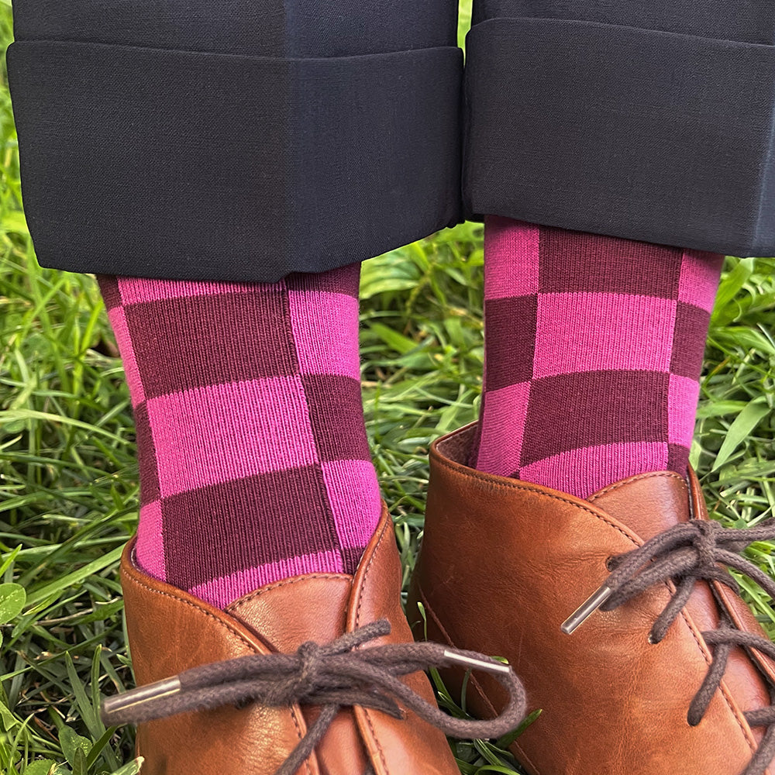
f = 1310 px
Prompt: Check whether the width of the sock at (247,429) is under 200 mm. Yes or no?
Response: Yes.

Prompt: From the sock at (247,429), how far is the shoe tongue at (296,611)? A rough figure will do.
Response: About 81 mm.

